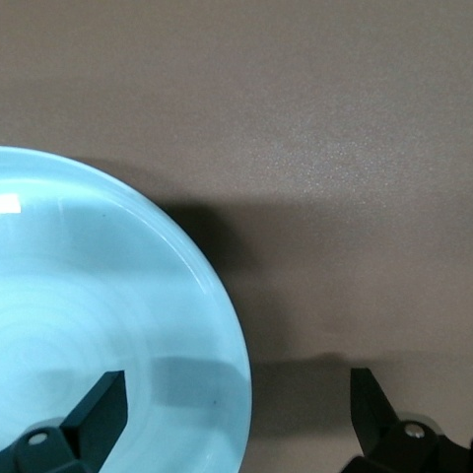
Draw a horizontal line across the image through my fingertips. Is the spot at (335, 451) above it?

No.

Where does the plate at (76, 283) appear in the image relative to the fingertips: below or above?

Above.

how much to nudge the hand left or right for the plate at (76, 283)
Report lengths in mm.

Left by 67 millimeters.

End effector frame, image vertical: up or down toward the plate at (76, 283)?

Up.

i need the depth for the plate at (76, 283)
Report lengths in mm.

158 millimeters.

